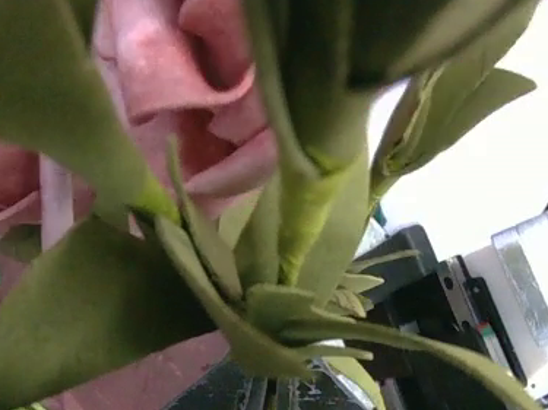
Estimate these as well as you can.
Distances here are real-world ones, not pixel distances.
[INFO] point <190, 358> to point <328, 394> dist: 0.52 meters.
[INFO] point <328, 394> distance from lens: 0.09 meters.
[INFO] camera-nearest of point <76, 280> and point <482, 206>: Point <76, 280>.
[INFO] depth at point <322, 388>: 0.09 meters.
[INFO] point <408, 51> to point <482, 206> dist: 0.88 meters.
[INFO] depth order point <532, 273> vs point <190, 358> - farther: Point <190, 358>.
[INFO] depth to point <408, 51>: 0.08 meters.
